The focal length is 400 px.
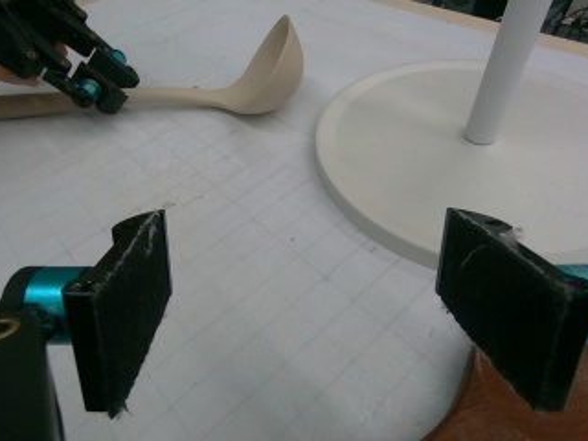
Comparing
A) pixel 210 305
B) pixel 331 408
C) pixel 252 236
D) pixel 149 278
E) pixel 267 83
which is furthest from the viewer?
pixel 267 83

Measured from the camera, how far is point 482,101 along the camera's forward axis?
24.2 centimetres

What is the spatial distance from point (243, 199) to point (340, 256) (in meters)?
0.073

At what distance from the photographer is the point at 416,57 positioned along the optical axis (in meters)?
0.362

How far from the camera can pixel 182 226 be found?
0.771 ft

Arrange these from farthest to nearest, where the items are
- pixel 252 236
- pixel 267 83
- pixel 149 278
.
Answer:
pixel 267 83 > pixel 252 236 > pixel 149 278

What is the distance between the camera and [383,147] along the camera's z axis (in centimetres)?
26.1

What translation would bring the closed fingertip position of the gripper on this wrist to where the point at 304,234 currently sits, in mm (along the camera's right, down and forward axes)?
(5, 2, 115)

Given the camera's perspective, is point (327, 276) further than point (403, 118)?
No

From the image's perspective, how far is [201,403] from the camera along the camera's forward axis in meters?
0.167

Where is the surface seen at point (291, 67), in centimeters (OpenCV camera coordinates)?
(-0.2, -10.4, 27.2)

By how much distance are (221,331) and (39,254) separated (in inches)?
4.92

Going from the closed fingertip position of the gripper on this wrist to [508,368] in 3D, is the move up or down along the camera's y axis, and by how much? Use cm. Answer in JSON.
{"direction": "down", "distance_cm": 2.3}

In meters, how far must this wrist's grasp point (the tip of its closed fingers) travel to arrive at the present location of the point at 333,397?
0.088

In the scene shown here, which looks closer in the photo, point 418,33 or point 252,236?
point 252,236

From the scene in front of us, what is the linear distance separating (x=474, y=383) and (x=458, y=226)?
0.090 metres

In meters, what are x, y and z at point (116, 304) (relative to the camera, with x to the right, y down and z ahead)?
(-0.032, 0.015, 0.069)

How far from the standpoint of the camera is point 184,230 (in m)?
0.233

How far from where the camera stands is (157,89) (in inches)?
12.70

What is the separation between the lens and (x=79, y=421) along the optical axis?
0.162 metres

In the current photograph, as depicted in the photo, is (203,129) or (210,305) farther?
(203,129)

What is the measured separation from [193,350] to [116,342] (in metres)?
0.122

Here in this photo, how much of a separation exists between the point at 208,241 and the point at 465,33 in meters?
0.326

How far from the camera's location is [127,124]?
1.025 ft

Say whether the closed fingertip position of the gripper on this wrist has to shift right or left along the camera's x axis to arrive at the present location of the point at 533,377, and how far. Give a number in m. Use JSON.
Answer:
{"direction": "right", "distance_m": 0.043}

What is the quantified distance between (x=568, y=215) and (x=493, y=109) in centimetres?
7.2

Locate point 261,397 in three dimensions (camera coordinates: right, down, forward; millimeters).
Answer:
(-14, 75, 168)
